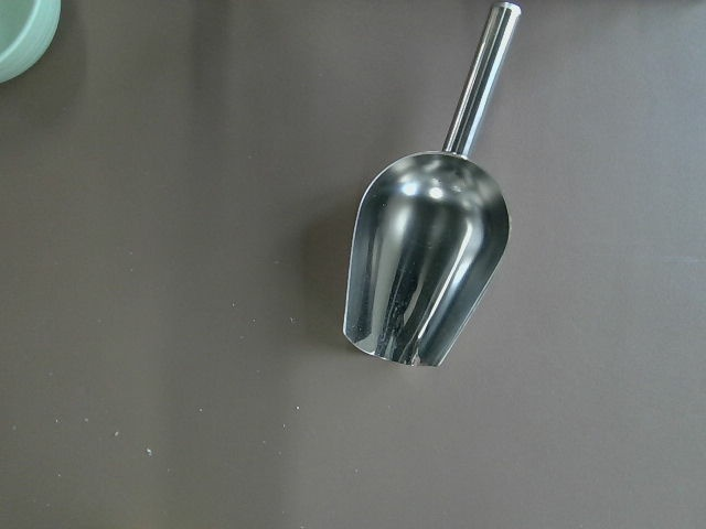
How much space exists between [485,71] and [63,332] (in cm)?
33.9

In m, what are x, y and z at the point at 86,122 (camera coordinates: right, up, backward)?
(-0.193, 0.101, -0.367)

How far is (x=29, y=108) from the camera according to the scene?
0.37 meters

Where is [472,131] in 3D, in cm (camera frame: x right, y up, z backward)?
(7.3, 8.1, -31.4)

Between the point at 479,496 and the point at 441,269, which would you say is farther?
the point at 479,496

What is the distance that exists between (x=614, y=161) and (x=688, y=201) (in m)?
0.06

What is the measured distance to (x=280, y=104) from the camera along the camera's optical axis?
0.36 metres

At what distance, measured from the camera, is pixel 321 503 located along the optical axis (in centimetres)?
36.5

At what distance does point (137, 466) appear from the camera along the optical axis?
36.8cm

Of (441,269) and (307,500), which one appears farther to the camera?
(307,500)

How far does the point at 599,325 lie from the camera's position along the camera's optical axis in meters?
0.36

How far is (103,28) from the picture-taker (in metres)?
0.36

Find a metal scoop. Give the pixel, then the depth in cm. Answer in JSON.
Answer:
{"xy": [425, 259], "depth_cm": 33.9}

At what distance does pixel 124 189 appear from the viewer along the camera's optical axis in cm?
36.6

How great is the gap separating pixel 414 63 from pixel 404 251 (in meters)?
0.14

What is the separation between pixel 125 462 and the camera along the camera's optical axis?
1.210 feet

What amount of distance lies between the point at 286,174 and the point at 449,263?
0.13m

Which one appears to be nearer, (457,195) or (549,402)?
(457,195)
